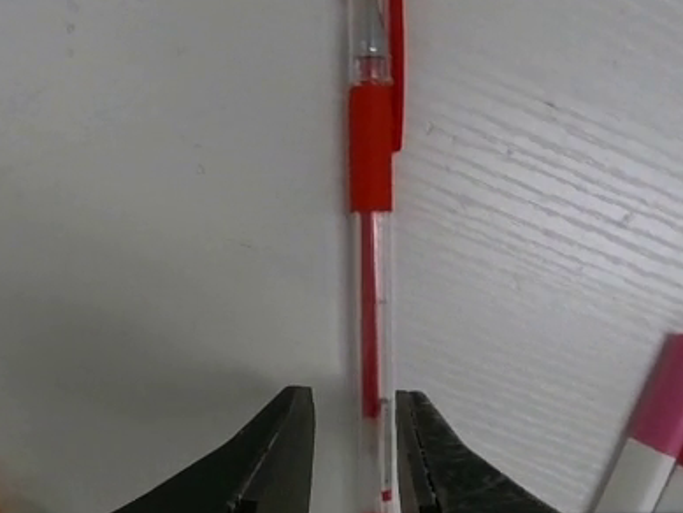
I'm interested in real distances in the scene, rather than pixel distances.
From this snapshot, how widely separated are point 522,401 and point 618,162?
0.213 feet

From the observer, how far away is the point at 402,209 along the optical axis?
0.17 m

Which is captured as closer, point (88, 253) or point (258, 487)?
point (258, 487)

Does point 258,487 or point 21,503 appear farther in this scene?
point 21,503

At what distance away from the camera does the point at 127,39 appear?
172mm

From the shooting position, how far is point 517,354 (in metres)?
0.17

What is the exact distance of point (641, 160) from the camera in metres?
0.17

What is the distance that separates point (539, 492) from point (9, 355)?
0.453 feet

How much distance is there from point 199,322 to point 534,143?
94 mm

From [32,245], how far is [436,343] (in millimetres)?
102

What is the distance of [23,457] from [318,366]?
77 mm

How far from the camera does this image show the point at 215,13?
17.3 cm

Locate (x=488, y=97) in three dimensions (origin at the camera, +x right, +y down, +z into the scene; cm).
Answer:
(3.7, -3.9, 17.2)

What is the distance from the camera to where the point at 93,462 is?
0.17 m

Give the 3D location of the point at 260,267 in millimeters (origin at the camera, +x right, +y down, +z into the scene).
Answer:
(-20, 3, 171)

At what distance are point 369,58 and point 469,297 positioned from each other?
0.06 metres

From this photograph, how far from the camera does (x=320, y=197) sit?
0.564 feet

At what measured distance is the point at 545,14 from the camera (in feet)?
0.57

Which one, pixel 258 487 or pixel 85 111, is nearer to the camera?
pixel 258 487

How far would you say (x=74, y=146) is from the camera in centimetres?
17.2

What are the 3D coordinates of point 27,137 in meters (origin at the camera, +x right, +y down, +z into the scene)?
(-0.075, -0.028, 0.172)
